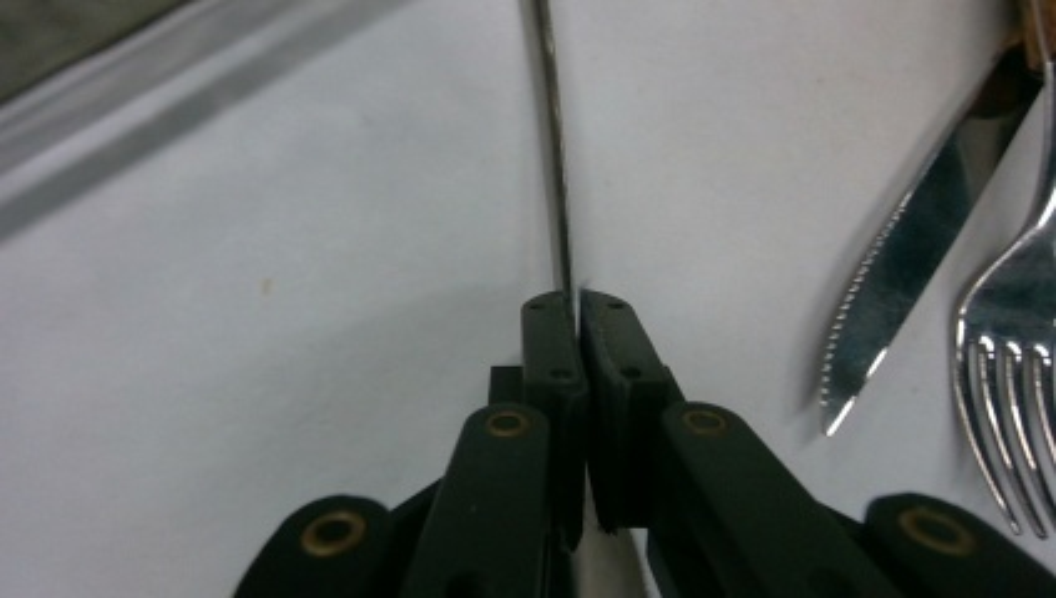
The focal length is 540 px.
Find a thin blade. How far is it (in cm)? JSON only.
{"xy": [900, 262], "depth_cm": 12.7}
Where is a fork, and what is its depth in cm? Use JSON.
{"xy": [1007, 312], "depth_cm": 12.6}
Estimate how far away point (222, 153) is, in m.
0.120
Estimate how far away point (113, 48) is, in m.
0.118
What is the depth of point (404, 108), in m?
0.124
